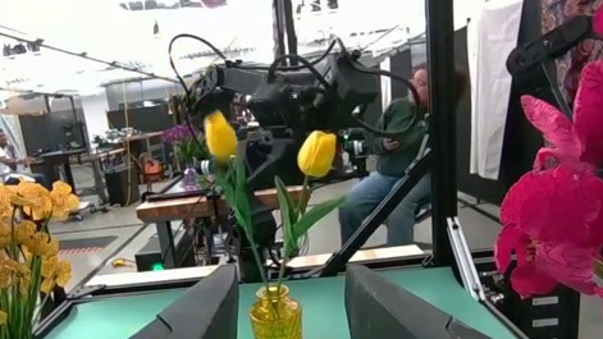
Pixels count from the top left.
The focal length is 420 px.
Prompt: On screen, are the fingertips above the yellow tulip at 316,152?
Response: no

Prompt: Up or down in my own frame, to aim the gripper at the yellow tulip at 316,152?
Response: down

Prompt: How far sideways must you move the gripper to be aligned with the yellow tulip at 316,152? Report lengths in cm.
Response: 5.2 to the right

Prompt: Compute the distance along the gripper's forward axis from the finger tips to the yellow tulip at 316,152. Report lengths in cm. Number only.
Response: 35.4

